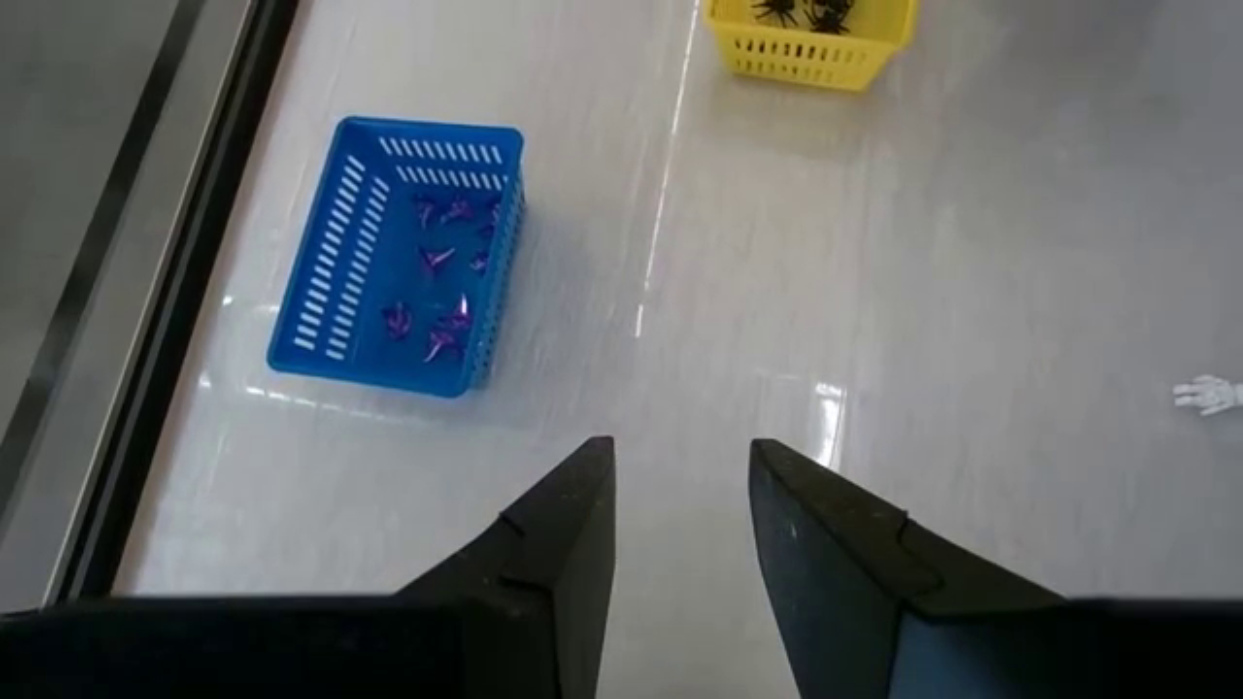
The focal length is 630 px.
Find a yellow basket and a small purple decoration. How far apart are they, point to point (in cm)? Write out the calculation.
Yellow basket: at (770, 51), depth ≈ 36.7 cm
Small purple decoration: at (399, 319), depth ≈ 38.7 cm
Gap across the image ≈ 27.3 cm
Depth gap = 38.7 - 36.7 = 2.0 cm
Total distance = √(gap across the image² + depth gap²) = √(27.3² + 2.0²) = 27.4 cm
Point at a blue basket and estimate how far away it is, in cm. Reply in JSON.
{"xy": [408, 167], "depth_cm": 39.2}
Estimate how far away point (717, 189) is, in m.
0.39
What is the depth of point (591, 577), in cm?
7.8
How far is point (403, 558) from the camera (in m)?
0.36
